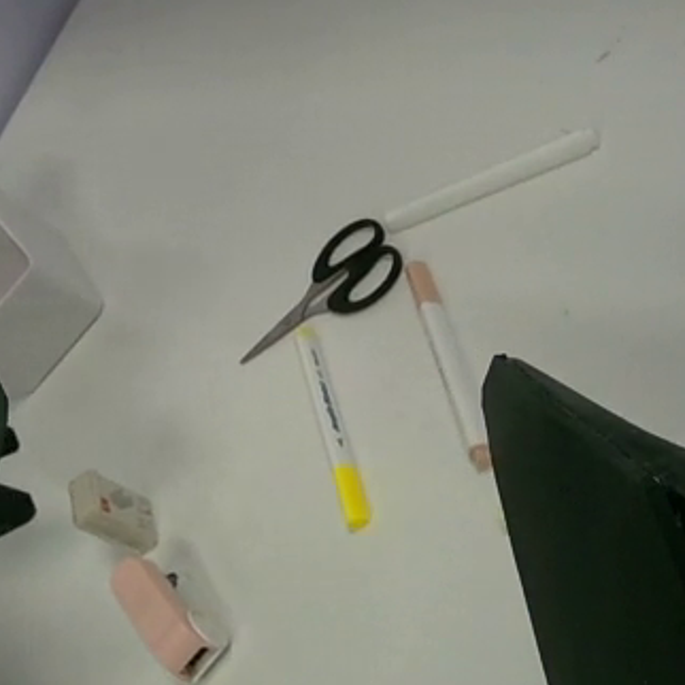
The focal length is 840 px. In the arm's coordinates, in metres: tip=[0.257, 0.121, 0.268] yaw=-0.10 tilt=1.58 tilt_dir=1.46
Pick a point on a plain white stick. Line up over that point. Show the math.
Plain white stick: at (577, 145)
Going straight down, the gripper lands at: (650, 676)
Error right in the picture ≈ 0.040 m (measured in the arm's xy plane; from this camera angle, the point appears left of the landing spot)
Error up in the picture ≈ 0.242 m
Picture right, in the arm's axes = (cos(yaw), sin(yaw)) = (cos(-0.10), sin(-0.10)) = (0.995, -0.100)
Picture up, in the arm's axes = (-sin(yaw), cos(yaw)) = (0.100, 0.995)
Move = error right * picture right + error up * picture up = 0.040 * (0.995, -0.100) + 0.242 * (0.100, 0.995) = (0.064, 0.237) m
New position = tip + move = (0.257, 0.121) + (0.064, 0.237) = (0.321, 0.358) m
Length of the move = sqrt(0.064^2 + 0.237^2) = 0.245 m
Lined up before the move (within 0.02 m)? 0.245 >= 0.02, so no
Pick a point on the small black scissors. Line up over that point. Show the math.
Small black scissors: at (337, 279)
Going straight down, the gripper lands at: (650, 676)
Error right in the picture ≈ -0.109 m
Error up in the picture ≈ 0.230 m
Picture right, in the arm's axes = (cos(yaw), sin(yaw)) = (cos(-0.10), sin(-0.10)) = (0.995, -0.100)
Picture up, in the arm's axes = (-sin(yaw), cos(yaw)) = (0.100, 0.995)
Move = error right * picture right + error up * picture up = -0.109 * (0.995, -0.100) + 0.230 * (0.100, 0.995) = (-0.085, 0.240) m
New position = tip + move = (0.257, 0.121) + (-0.085, 0.240) = (0.172, 0.361) m
Length of the move = sqrt((-0.085)^2 + 0.240^2) = 0.255 m
Lined up before the move (within 0.02 m)? 0.255 >= 0.02, so no
